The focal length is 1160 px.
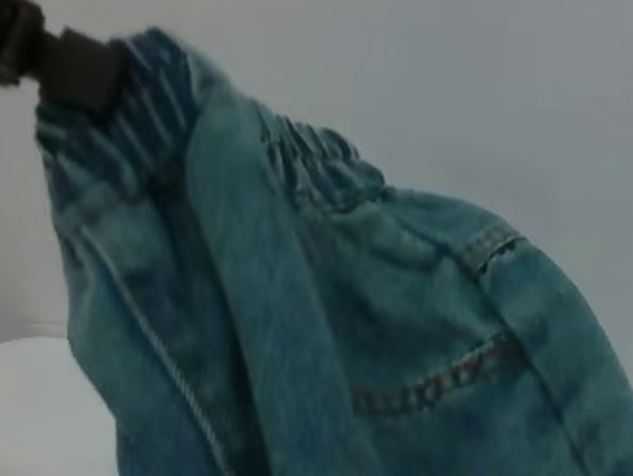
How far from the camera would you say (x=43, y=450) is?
20.57 inches

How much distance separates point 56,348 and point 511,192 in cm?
31.2

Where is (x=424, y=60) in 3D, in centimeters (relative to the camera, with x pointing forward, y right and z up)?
(48.5, 4.5, 7.4)

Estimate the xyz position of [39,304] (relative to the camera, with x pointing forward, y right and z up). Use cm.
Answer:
(69.2, -15.9, -3.9)

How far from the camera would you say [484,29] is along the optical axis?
462 mm

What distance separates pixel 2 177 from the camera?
674 millimetres

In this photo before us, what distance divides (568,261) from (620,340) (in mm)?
39

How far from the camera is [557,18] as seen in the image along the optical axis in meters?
0.440

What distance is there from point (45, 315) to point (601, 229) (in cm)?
36.1

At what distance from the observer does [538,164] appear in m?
0.466

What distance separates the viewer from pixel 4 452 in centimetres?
52.9

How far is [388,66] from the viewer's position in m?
0.497

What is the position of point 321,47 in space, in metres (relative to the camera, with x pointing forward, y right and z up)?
(0.516, 0.002, 0.083)

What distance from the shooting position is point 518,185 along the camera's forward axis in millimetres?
475

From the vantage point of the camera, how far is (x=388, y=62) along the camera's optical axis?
0.496m

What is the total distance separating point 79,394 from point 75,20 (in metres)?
0.188
